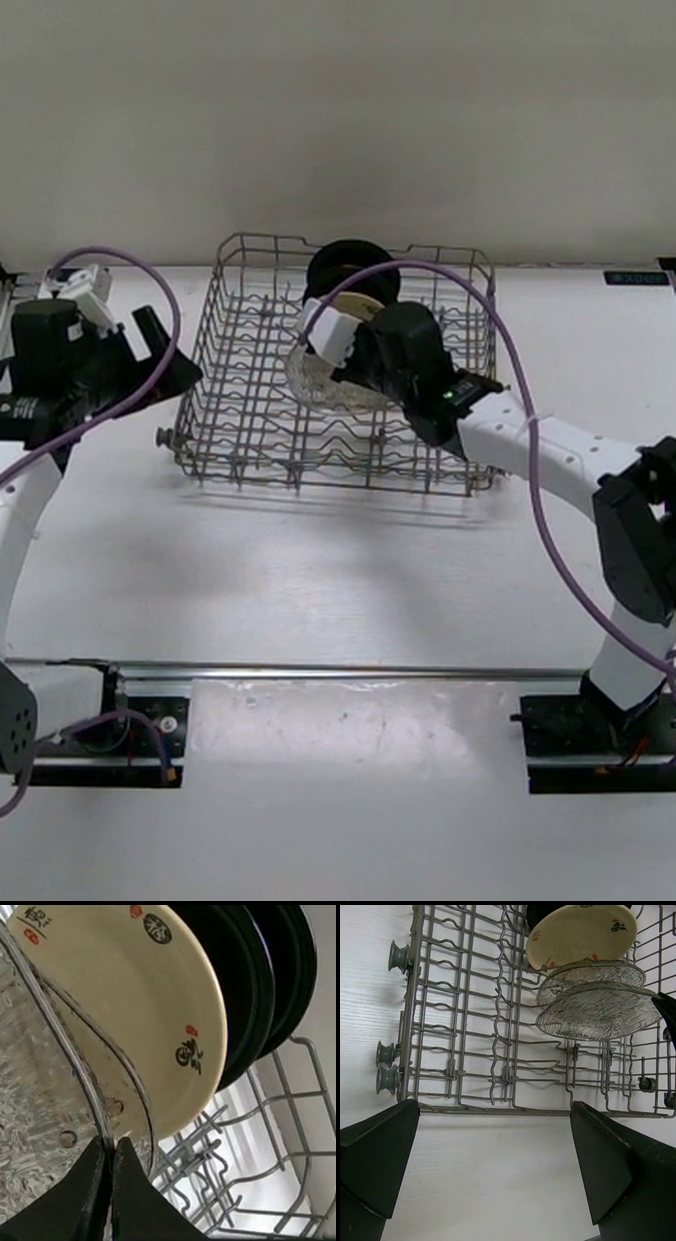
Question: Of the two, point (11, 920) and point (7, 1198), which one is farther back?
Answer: Out of point (11, 920) and point (7, 1198), the one further from the camera is point (11, 920).

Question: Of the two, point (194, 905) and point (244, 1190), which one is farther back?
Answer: Out of point (194, 905) and point (244, 1190), the one further from the camera is point (244, 1190).

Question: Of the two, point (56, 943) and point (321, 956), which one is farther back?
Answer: Out of point (56, 943) and point (321, 956), the one further from the camera is point (321, 956).

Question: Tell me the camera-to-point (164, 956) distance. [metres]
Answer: In camera coordinates, point (164, 956) has a depth of 0.253 m.

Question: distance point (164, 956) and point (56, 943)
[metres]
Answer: Point (164, 956) and point (56, 943) are 0.067 m apart.

